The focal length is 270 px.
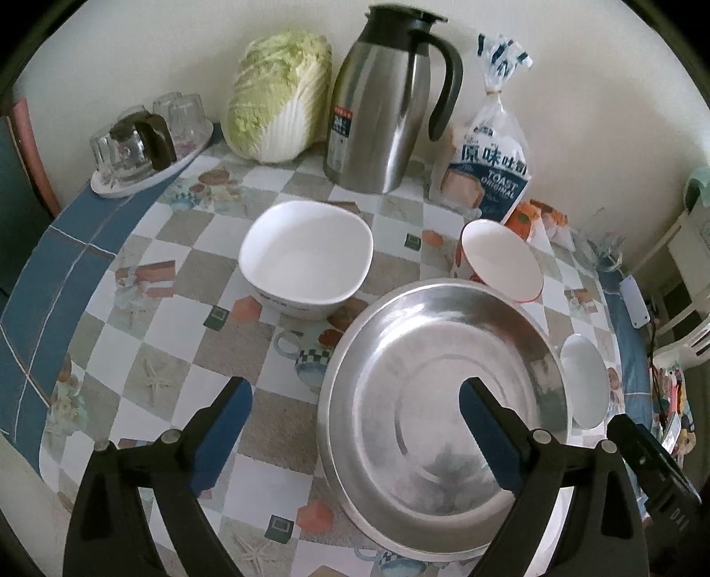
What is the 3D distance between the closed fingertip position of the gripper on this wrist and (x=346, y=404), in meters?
0.074

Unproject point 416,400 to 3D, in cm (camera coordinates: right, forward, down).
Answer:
(5.1, 20.8, 7.8)

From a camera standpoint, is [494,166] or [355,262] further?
[494,166]

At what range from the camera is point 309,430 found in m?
0.209

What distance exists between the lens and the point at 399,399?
20.6 cm

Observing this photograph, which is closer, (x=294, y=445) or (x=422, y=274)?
(x=294, y=445)

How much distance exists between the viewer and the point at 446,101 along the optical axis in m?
0.221

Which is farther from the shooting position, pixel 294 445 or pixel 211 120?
pixel 211 120

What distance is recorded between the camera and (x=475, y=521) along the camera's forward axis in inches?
5.67

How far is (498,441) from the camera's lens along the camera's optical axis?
0.234ft

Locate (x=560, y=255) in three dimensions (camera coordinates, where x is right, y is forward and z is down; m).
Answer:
(0.388, 0.397, -0.092)

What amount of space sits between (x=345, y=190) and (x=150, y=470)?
38.3 centimetres

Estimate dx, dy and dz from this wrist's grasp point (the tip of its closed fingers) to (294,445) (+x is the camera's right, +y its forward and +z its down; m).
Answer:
(-0.048, 0.070, 0.082)

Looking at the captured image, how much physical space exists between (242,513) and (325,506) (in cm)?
7.1

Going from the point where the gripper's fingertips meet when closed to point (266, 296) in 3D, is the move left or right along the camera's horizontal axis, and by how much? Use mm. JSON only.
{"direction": "left", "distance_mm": 69}

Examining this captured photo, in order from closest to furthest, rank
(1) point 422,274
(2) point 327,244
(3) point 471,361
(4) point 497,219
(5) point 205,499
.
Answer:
(5) point 205,499 → (3) point 471,361 → (2) point 327,244 → (1) point 422,274 → (4) point 497,219

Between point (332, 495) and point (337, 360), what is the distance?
119mm

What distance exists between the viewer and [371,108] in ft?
0.883

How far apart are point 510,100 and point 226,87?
52.5 cm

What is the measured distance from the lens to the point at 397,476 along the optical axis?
175mm

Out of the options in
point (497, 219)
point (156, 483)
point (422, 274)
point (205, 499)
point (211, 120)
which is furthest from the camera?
point (211, 120)

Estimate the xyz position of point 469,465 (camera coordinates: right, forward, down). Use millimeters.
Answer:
(98, 186, 135)

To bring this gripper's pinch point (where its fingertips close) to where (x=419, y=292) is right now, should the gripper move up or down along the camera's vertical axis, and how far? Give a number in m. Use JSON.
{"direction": "up", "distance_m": 0.045}

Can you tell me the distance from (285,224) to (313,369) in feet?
0.466

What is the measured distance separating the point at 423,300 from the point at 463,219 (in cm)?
22.4

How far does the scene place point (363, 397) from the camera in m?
0.203

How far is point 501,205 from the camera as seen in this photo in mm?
337
